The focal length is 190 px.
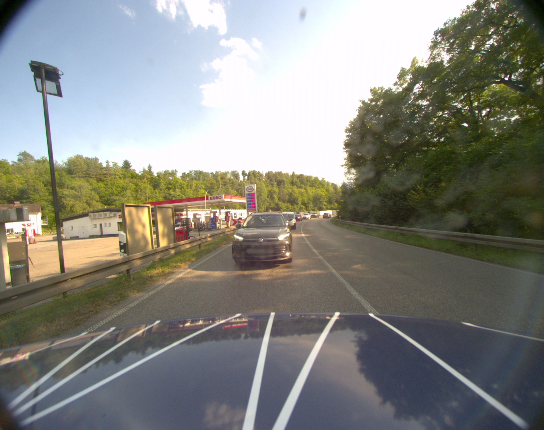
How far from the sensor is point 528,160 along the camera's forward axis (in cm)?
666

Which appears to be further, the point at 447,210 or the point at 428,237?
the point at 447,210

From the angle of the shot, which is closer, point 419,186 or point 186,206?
point 419,186

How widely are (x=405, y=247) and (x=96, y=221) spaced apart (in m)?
43.6

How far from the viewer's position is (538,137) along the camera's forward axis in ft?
22.9

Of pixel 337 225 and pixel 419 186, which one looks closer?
pixel 419 186

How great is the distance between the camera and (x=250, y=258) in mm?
5162

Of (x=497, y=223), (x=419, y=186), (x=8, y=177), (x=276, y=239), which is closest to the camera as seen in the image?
(x=276, y=239)

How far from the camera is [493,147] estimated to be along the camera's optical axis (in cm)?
1443

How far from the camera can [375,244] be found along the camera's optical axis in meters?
10.0

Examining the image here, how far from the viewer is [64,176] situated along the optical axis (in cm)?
7820

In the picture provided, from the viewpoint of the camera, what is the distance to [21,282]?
557 centimetres

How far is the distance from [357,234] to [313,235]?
357 centimetres

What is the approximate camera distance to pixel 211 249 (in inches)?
364

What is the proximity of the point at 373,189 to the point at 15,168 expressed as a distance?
12671 cm

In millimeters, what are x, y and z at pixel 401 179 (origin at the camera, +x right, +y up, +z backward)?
(10661, 3110, -15898)

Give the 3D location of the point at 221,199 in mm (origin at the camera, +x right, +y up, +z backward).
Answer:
(-7803, 2642, -28916)

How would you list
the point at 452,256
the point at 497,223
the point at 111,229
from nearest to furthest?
the point at 452,256 < the point at 497,223 < the point at 111,229

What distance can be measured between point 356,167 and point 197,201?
2573cm

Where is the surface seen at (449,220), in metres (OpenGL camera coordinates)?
(8.09, -0.15, -8.76)

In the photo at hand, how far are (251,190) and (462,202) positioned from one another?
2525 cm

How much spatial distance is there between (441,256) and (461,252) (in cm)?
56

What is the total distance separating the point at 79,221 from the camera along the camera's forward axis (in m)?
33.8
